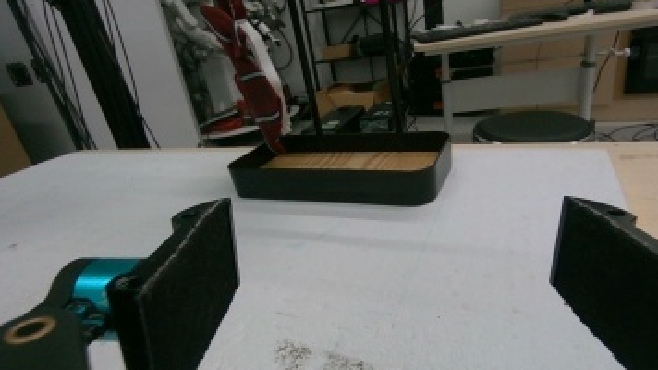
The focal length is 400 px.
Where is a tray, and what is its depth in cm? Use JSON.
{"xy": [324, 172], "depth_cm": 33.3}
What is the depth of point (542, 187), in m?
0.31
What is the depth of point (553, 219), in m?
0.27
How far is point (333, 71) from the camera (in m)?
3.21
